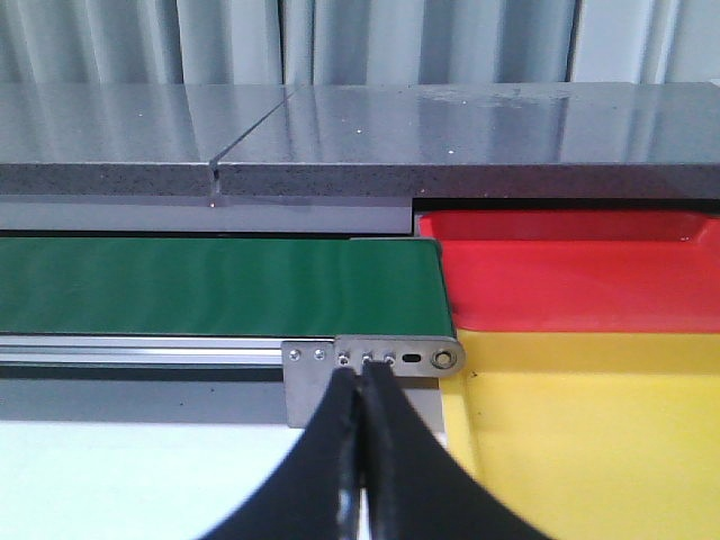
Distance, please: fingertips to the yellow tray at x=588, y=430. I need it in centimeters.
About 29.5 cm from the yellow tray at x=588, y=430.
